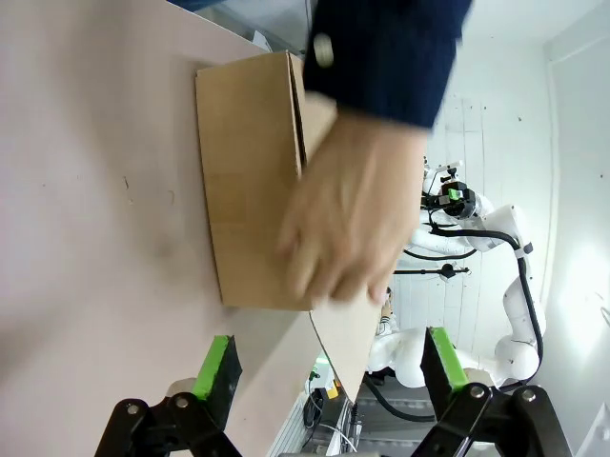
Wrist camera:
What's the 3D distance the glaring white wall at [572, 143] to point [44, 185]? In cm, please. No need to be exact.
It's about 322 centimeters.
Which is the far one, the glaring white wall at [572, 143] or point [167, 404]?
The glaring white wall at [572, 143], it's more distant.
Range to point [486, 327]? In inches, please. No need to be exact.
I'd say 120 inches.
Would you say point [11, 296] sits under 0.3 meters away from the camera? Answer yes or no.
Yes.
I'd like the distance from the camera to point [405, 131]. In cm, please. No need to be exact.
Its depth is about 22 centimeters.
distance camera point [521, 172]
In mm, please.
2539 millimeters or so.
